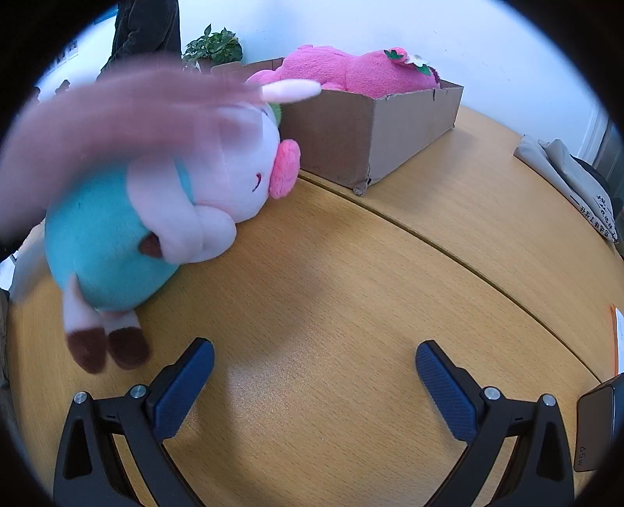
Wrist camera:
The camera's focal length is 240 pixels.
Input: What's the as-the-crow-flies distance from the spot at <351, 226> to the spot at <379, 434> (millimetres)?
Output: About 130 millimetres.
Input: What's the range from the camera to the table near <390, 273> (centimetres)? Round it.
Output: 14 centimetres or so.
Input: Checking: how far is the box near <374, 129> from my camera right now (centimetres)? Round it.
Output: 14 centimetres.
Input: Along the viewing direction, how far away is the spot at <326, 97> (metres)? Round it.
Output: 0.14 metres from the camera.
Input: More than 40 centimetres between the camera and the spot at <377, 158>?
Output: no
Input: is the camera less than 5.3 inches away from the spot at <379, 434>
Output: yes
